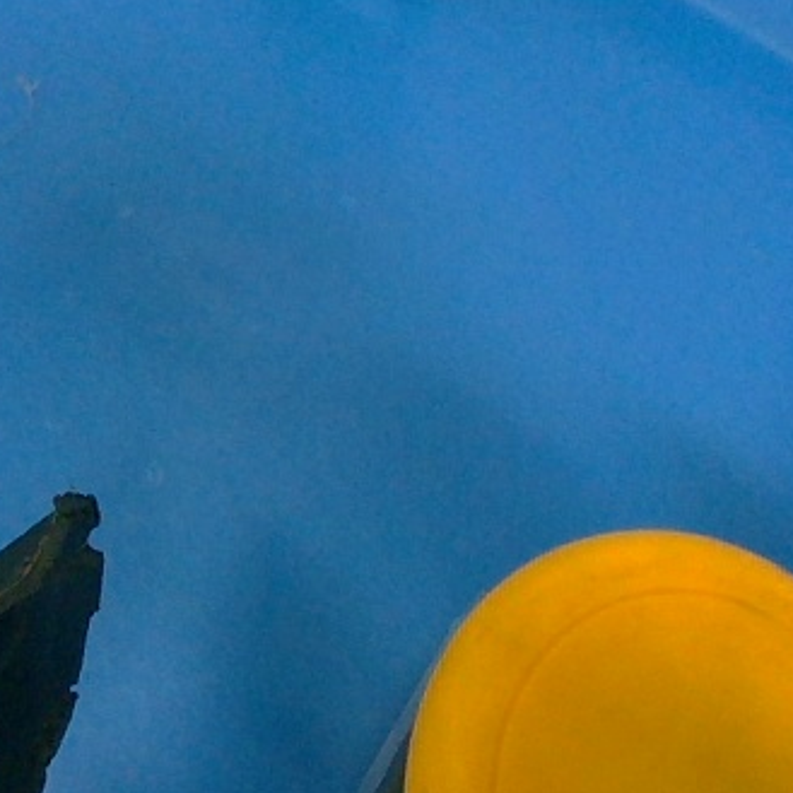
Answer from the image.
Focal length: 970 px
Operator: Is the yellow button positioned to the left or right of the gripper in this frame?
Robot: right
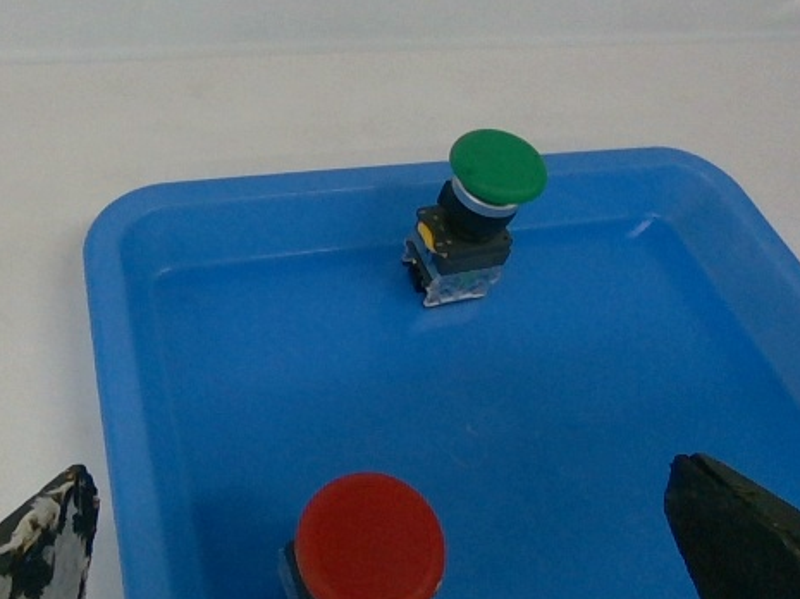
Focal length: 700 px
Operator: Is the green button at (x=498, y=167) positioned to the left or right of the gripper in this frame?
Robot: right
